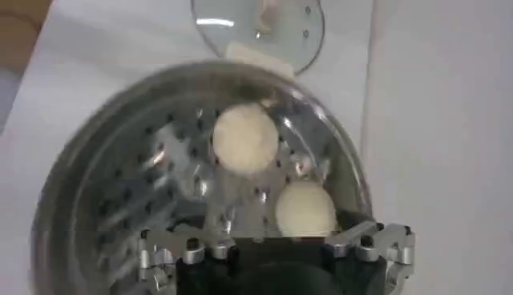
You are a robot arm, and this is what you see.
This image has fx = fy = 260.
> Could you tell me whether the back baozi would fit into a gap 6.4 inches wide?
yes
